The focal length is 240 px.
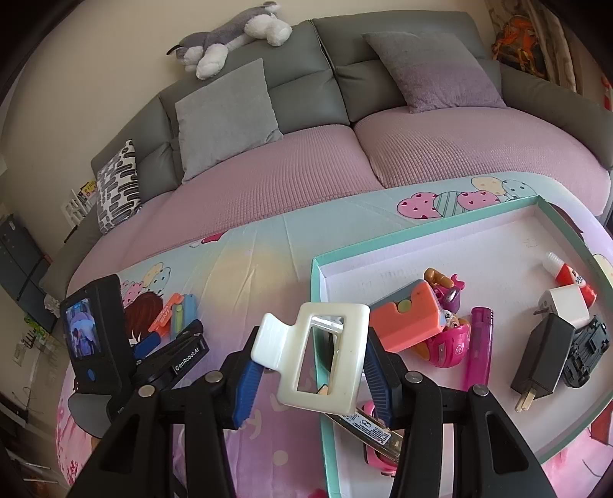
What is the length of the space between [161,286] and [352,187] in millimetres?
378

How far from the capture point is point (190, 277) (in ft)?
1.09

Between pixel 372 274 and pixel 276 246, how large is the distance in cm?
13.7

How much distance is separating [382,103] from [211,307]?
83.7 cm

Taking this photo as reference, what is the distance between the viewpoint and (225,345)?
0.766 ft

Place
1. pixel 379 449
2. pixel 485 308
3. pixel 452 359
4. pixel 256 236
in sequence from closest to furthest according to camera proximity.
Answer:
pixel 379 449 → pixel 452 359 → pixel 485 308 → pixel 256 236

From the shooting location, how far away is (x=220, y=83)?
0.63 meters

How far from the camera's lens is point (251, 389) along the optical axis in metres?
0.08

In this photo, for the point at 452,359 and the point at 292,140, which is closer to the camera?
the point at 452,359

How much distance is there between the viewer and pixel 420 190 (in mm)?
294

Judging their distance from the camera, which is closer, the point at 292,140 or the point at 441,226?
the point at 441,226

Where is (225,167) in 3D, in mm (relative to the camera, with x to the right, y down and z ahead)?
(-265, -323, 651)

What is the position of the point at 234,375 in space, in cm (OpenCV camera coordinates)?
(-2.8, 3.9, 7.8)

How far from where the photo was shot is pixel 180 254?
0.39 m

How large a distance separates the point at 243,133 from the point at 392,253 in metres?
0.69

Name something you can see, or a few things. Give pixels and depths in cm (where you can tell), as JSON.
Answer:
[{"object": "white plug", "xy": [565, 307]}, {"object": "black charger", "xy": [540, 360]}, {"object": "glue tube", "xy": [567, 274]}, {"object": "black toy car", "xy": [586, 353]}, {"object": "pink lighter", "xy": [479, 345], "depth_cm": 13.7}, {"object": "teal-edged box", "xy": [316, 283], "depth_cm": 21.7}]

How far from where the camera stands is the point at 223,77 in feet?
2.06

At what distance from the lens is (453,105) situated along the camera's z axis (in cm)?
50.6
